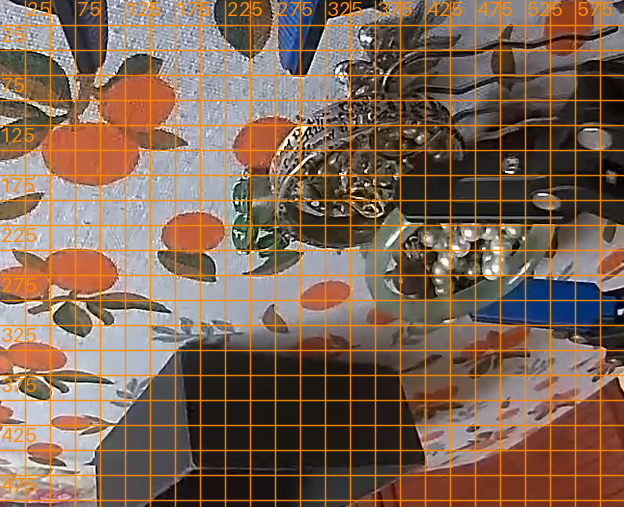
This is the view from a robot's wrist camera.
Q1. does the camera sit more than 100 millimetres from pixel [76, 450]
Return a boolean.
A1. true

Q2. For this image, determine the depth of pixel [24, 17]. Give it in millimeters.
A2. approx. 122 millimetres

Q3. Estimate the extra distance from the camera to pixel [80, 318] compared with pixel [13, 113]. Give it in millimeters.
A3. approx. 79 millimetres

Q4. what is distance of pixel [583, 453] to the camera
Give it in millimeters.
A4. approx. 988 millimetres

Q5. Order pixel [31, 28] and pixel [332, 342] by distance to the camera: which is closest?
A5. pixel [31, 28]

